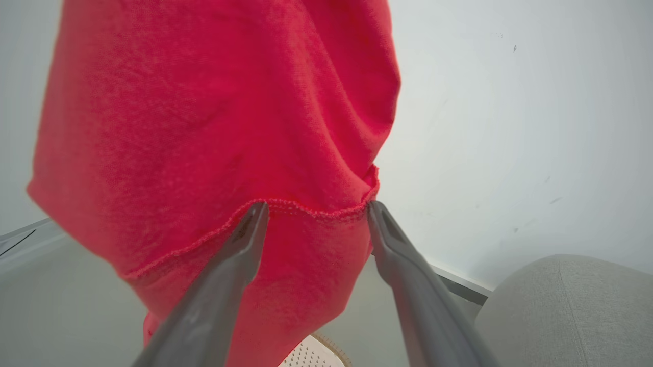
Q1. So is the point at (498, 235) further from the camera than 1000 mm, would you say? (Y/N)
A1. N

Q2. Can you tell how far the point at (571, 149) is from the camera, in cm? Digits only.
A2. 42.8

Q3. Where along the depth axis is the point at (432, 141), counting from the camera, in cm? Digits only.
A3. 54.9

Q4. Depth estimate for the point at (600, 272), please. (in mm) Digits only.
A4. 338

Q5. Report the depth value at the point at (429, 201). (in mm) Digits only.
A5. 610

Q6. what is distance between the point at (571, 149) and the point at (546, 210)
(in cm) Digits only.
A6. 12.9

